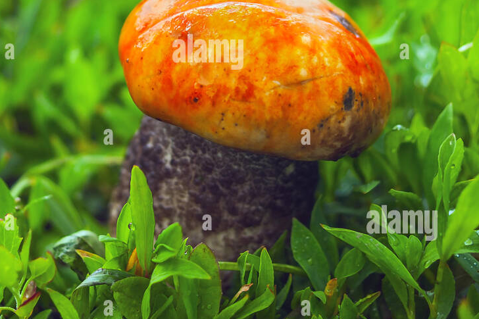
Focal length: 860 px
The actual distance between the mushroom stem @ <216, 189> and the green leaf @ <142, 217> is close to 2.9 centimetres.
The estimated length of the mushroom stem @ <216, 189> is 5.2 centimetres.
